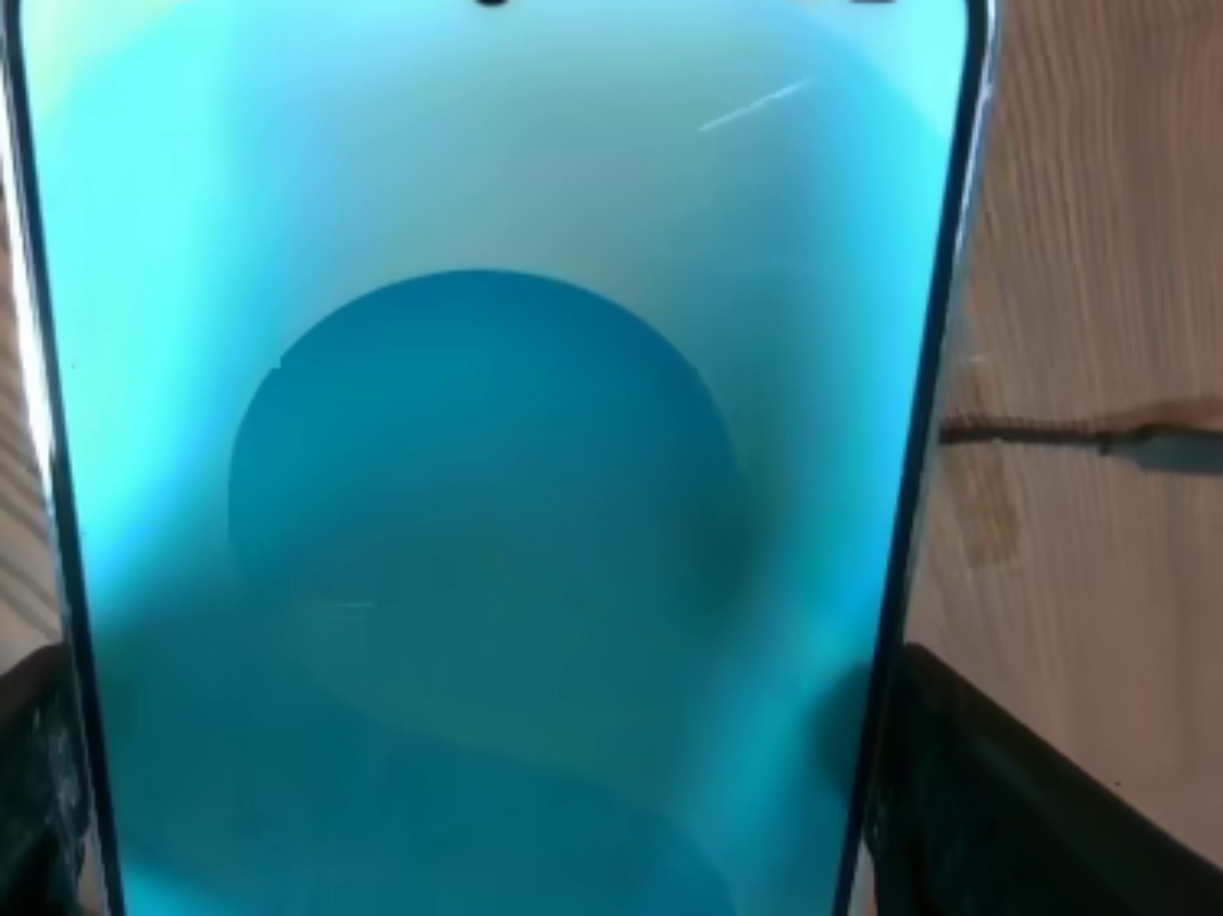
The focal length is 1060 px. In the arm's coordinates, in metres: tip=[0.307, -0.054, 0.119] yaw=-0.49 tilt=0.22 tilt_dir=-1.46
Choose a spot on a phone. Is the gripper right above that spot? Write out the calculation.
Phone: at (494, 164)
Where the gripper would land: (480, 705)
Offset right in the image ≈ 0.003 m
Offset up in the image ≈ 0.048 m
Image right, in the arm's axes = (cos(yaw), sin(yaw)) = (cos(-0.49), sin(-0.49)) = (0.882, -0.471)
Image up, in the arm's axes = (-sin(yaw), cos(yaw)) = (0.471, 0.882)
Move = offset right × image right + offset up × image up = 0.003 × (0.882, -0.471) + 0.048 × (0.471, 0.882) = (0.025, 0.041) m
New position = tip + move = (0.307, -0.054) + (0.025, 0.041) = (0.332, -0.013) m
Distance to move = √(0.025² + 0.041²) = 0.048 m
Lined up (within 0.02 m)? 0.048 ≥ 0.02, so no
